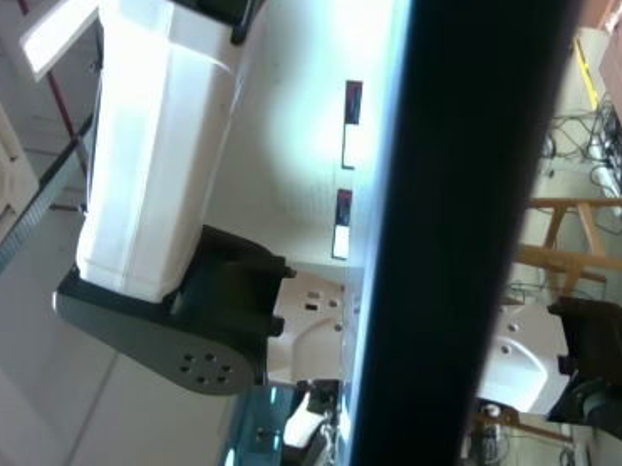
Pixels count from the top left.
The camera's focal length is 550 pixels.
Do you think the spot at column 599, row 119 or the spot at column 505, row 399 is closer to the camera? Answer in JSON.
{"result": "spot at column 505, row 399"}

Do you think the spot at column 0, row 384 or the spot at column 98, row 379 is closer to the camera? Answer in JSON.
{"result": "spot at column 0, row 384"}

Do you think the spot at column 74, row 413 or the spot at column 292, row 275 is closer to the camera? Answer in JSON.
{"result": "spot at column 292, row 275"}

Depth reading at the spot at column 81, row 451, in m? Answer in JSON.
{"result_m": 3.78}

I need the actual distance from the spot at column 505, row 399 to the spot at column 81, row 451, not the on-screen one. In m, please. Answer in JSON.
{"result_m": 4.03}

